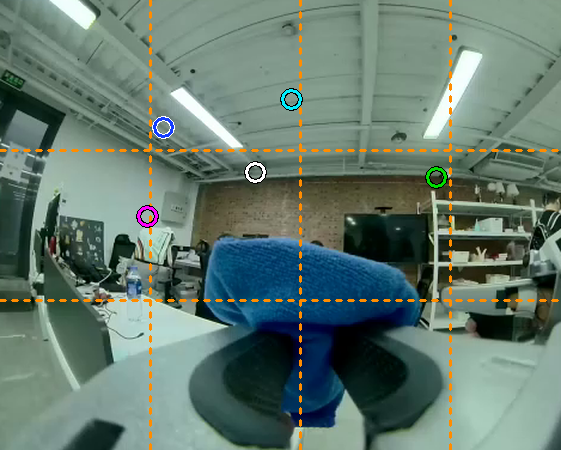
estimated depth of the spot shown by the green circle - 2.55 m
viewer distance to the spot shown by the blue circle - 2.40 m
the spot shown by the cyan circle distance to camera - 1.98 m
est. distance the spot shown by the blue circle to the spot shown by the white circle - 1.84 m
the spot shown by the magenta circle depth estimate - 3.17 m
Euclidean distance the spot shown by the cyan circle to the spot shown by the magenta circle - 3.21 m
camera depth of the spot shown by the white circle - 3.64 m
